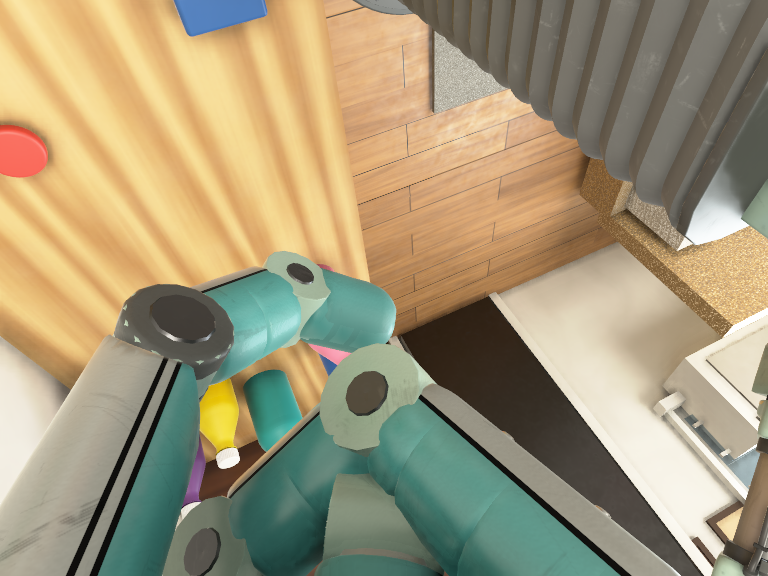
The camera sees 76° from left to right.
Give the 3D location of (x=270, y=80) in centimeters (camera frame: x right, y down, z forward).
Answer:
(-11.4, -20.9, 49.2)

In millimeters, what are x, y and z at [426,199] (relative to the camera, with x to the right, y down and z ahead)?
(179, -372, 2054)

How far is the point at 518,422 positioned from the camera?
2.36 metres

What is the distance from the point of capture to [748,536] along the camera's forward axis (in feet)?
1.67

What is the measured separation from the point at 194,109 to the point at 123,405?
48.4 cm

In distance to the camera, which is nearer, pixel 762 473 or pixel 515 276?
pixel 762 473

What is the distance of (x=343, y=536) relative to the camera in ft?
0.21

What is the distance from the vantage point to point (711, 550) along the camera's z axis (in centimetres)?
202.4

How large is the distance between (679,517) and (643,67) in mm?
2282

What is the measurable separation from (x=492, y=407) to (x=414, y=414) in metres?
2.48

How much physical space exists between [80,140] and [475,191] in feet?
6.08

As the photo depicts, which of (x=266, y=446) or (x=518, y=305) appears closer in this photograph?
(x=266, y=446)

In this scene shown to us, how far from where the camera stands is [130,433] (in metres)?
0.06

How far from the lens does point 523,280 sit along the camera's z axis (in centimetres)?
291.7

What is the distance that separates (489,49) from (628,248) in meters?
1.86

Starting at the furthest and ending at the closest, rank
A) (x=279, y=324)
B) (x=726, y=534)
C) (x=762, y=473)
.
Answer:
1. (x=726, y=534)
2. (x=762, y=473)
3. (x=279, y=324)

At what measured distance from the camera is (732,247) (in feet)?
6.93

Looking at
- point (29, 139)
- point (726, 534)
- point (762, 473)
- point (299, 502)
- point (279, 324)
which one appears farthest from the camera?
point (726, 534)

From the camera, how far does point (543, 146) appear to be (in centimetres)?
213.3

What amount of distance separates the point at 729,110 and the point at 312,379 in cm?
75.3

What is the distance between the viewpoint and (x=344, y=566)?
0.06 m

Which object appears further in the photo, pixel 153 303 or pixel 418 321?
pixel 418 321

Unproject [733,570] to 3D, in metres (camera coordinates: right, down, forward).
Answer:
(0.356, 0.288, 0.497)
